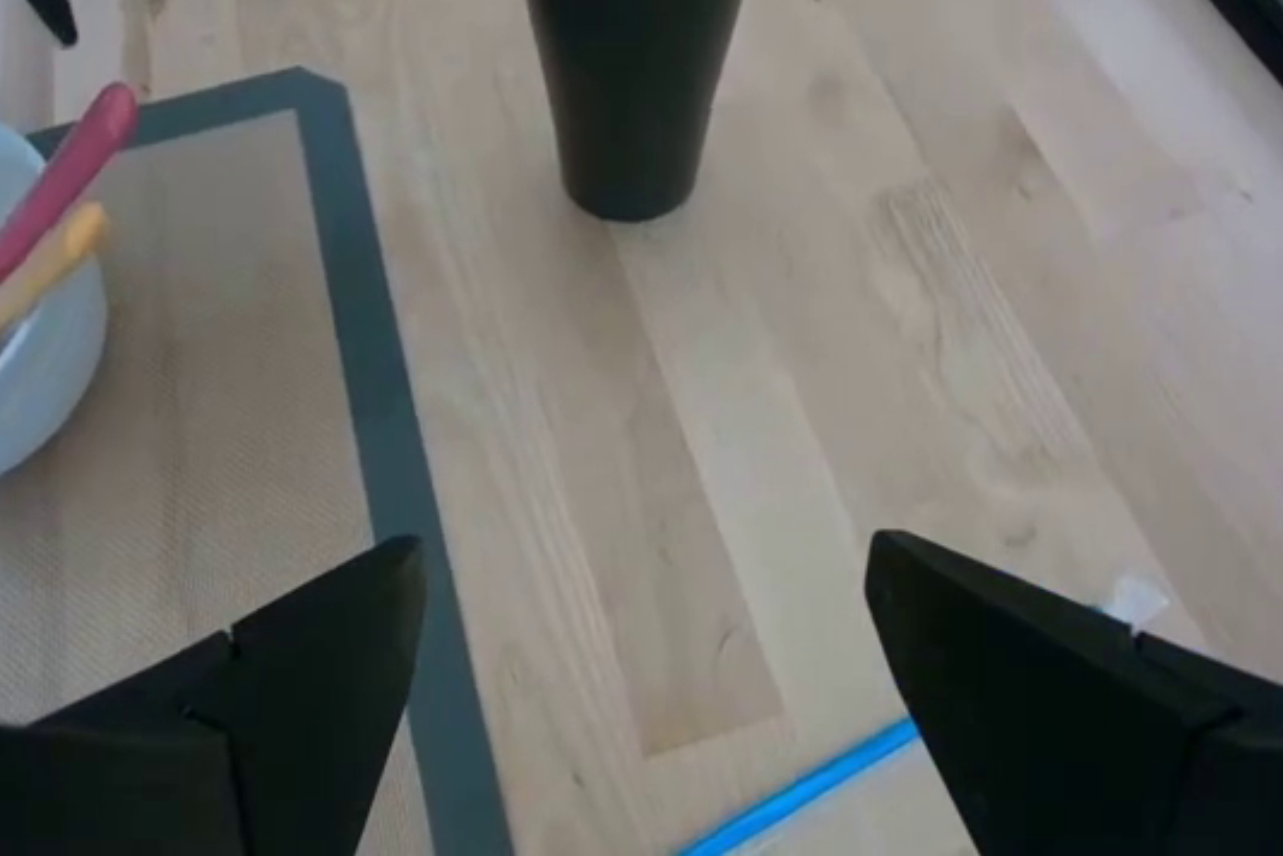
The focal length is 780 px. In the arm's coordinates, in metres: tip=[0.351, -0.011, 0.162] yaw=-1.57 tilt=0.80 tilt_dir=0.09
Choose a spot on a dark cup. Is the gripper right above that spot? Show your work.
Dark cup: pixel (630, 44)
Going straight down, the gripper lands at: (645, 696)
Error right in the image: about 0.003 m
Error up in the image: about 0.178 m
Image right, in the arm's axes = (cos(yaw), sin(yaw)) = (cos(-1.57), sin(-1.57)) = (0.001, -1.000)
Image up, in the arm's axes = (-sin(yaw), cos(yaw)) = (1.000, 0.001)
Move = error right * image right + error up * image up = 0.003 * (0.001, -1.000) + 0.178 * (1.000, 0.001) = (0.178, -0.003) m
New position = tip + move = (0.351, -0.011) + (0.178, -0.003) = (0.529, -0.014) m
Length of the move = sqrt(0.178^2 + (-0.003)^2) = 0.178 m
Lined up (within 0.02 m)? 0.178 >= 0.02, so no
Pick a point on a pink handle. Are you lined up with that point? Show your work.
Pink handle: pixel (102, 128)
Going straight down, the gripper lands at: (645, 696)
Error right in the image: about -0.152 m
Error up in the image: about 0.146 m
Image right, in the arm's axes = (cos(yaw), sin(yaw)) = (cos(-1.57), sin(-1.57)) = (0.001, -1.000)
Image up, in the arm's axes = (-sin(yaw), cos(yaw)) = (1.000, 0.001)
Move = error right * image right + error up * image up = -0.152 * (0.001, -1.000) + 0.146 * (1.000, 0.001) = (0.146, 0.152) m
New position = tip + move = (0.351, -0.011) + (0.146, 0.152) = (0.497, 0.141) m
Length of the move = sqrt(0.146^2 + 0.152^2) = 0.211 m
Lined up (within 0.02 m)? 0.211 >= 0.02, so no
